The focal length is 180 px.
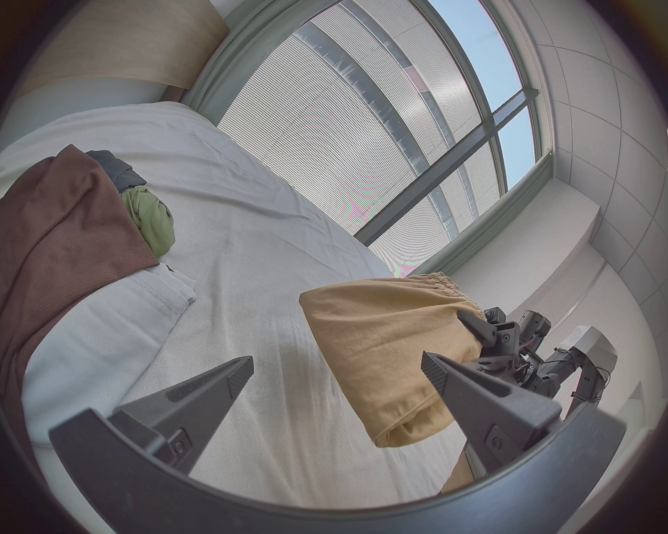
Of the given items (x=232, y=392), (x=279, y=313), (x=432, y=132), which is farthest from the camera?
(x=432, y=132)

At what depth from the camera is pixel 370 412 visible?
0.384ft

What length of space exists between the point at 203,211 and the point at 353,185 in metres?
1.139

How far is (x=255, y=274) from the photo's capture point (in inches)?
13.83

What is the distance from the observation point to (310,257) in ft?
1.910

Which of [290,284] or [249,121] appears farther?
[249,121]

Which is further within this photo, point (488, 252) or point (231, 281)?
point (488, 252)

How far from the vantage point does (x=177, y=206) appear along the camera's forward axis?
278mm

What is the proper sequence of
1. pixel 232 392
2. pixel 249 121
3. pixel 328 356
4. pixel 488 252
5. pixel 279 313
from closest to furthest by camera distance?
pixel 232 392
pixel 328 356
pixel 279 313
pixel 249 121
pixel 488 252

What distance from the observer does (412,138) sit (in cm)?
110.2

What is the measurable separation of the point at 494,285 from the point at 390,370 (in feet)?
7.038

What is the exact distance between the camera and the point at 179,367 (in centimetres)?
15.2

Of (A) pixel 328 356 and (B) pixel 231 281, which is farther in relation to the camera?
(B) pixel 231 281

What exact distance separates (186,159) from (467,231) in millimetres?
2156

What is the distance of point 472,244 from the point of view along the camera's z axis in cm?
166.1

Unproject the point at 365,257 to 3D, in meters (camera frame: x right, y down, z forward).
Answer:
(0.216, -0.068, 1.214)

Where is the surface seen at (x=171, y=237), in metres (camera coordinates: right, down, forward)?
(-0.245, -0.046, 0.212)

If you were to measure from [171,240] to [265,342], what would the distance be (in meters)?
0.219

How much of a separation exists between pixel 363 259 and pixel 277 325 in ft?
2.863

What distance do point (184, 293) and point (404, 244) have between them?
5.601 feet

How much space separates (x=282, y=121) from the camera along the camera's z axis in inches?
34.23

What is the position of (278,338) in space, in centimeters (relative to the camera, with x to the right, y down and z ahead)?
(-9.6, 12.5, 29.5)

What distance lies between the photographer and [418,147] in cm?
115.7
